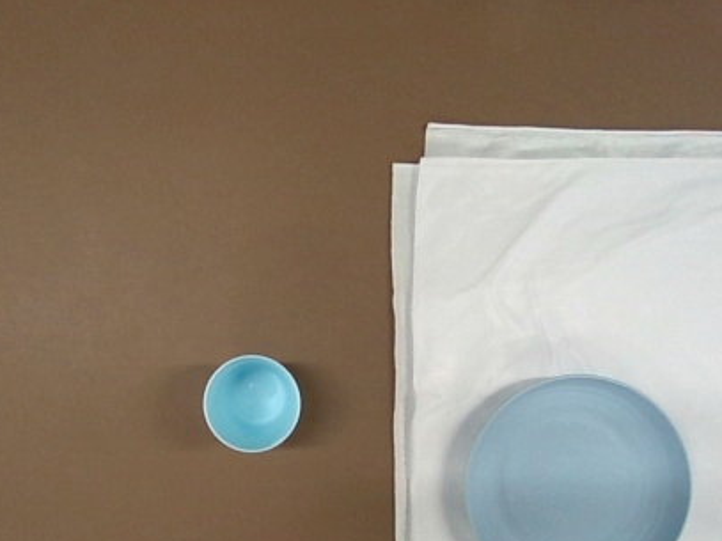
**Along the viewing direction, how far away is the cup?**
About 59.5 centimeters.

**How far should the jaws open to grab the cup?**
About 8.0 centimeters.

